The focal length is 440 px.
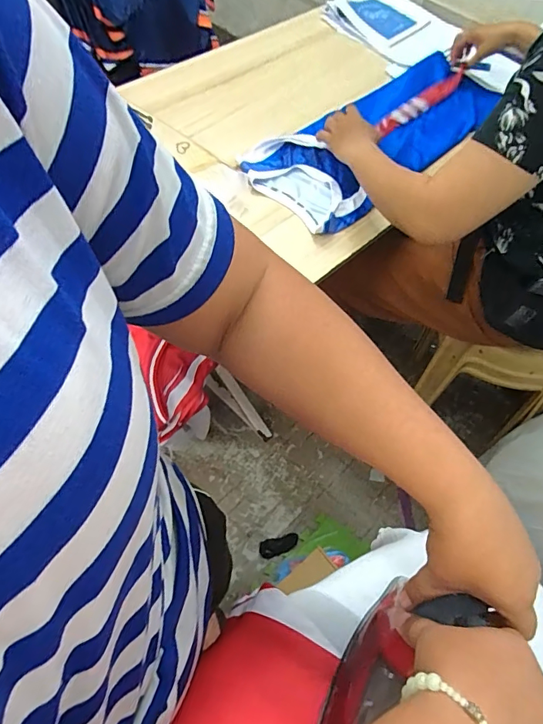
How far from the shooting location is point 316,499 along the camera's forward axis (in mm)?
1180

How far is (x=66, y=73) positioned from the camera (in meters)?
0.198

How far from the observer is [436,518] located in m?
0.277

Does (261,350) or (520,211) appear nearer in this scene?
(261,350)

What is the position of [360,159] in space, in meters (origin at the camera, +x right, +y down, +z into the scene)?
(0.161, -0.346, 0.781)

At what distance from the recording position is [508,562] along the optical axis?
0.868 ft

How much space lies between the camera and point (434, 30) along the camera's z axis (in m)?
1.097

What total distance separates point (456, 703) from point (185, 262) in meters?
0.266

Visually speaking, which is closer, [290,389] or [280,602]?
[290,389]

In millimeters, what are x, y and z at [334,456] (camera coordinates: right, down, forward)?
(191, 282, 1249)

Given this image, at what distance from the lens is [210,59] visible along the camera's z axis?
1105mm

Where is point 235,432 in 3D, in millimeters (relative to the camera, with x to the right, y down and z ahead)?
(-94, 217, 1304)

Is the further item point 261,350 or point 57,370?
point 261,350

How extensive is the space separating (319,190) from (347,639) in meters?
0.746

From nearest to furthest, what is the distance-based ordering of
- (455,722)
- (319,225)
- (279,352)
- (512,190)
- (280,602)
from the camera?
(455,722), (279,352), (280,602), (512,190), (319,225)

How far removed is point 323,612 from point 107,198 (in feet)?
1.304

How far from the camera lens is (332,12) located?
1.131 m

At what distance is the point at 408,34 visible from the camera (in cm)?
111.0

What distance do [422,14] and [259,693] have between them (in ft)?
4.661

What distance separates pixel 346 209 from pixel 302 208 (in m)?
0.081

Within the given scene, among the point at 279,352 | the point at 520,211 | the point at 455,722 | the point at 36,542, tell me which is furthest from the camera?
the point at 520,211

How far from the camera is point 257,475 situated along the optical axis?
4.032 feet

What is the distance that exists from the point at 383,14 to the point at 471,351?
0.868 m
